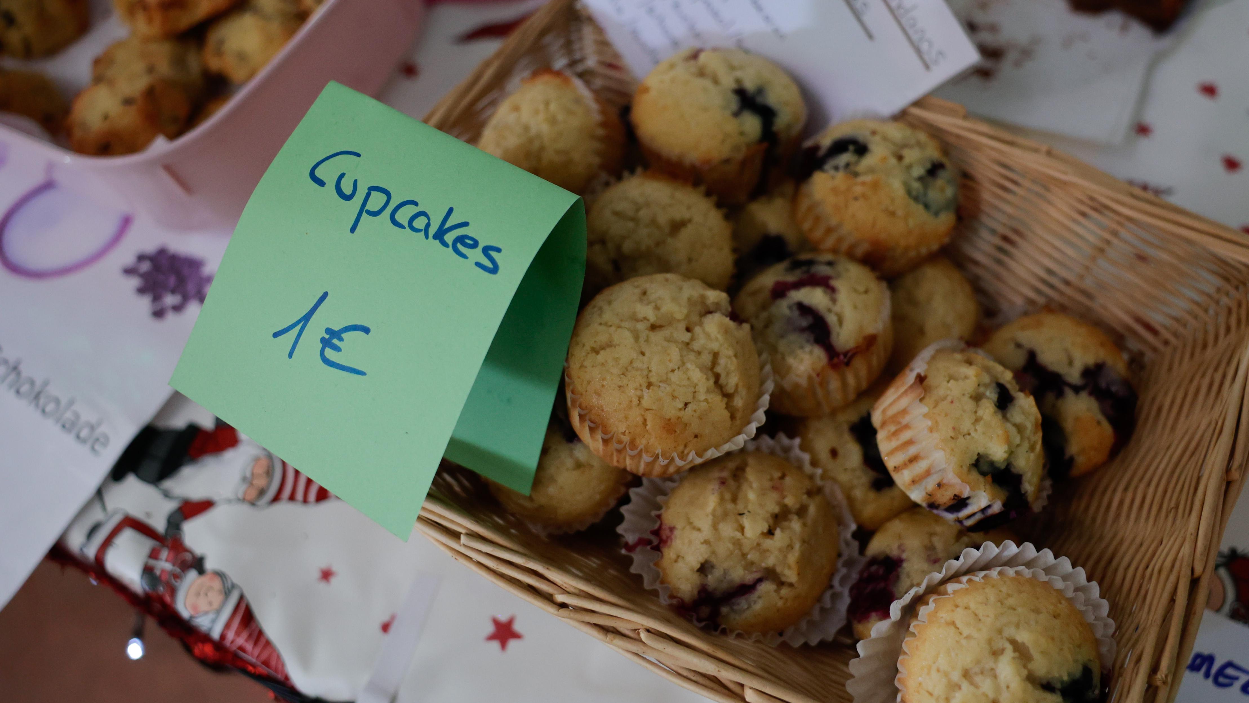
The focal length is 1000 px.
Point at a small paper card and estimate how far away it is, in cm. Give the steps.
Pixel: (391, 308)
Endpoints: (335, 490), (443, 135)
Apparent size = sqrt((443 - 335)^2 + (490 - 135)^2) = 371 px
True size: about 9.4 cm
Depth = focal length * true size / apparent size = 1000 * 9.4 / 371 = 25.3 cm
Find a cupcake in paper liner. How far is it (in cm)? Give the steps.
Pixel: (747, 544)
Endpoints: (623, 510), (854, 576)
Apparent size = sqrt((854 - 623)^2 + (576 - 510)^2) = 240 px
True size: about 7.2 cm
Depth = focal length * true size / apparent size = 1000 * 7.2 / 240 = 30.0 cm
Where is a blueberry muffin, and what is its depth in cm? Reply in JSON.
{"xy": [1001, 680], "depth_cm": 25.9}
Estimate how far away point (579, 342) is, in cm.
29.2
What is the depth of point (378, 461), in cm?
24.7
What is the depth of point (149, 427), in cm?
36.8
